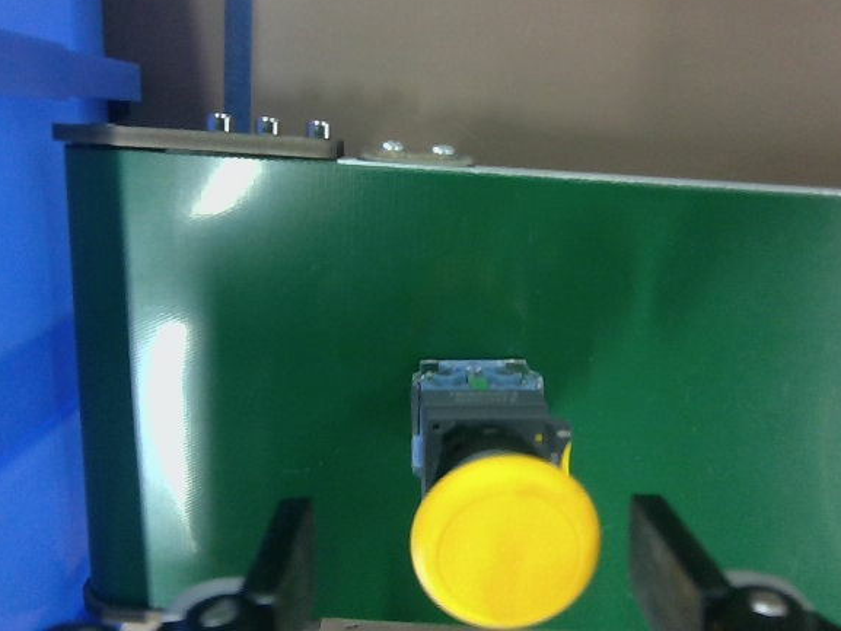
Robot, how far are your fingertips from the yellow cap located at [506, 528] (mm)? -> 17 millimetres.
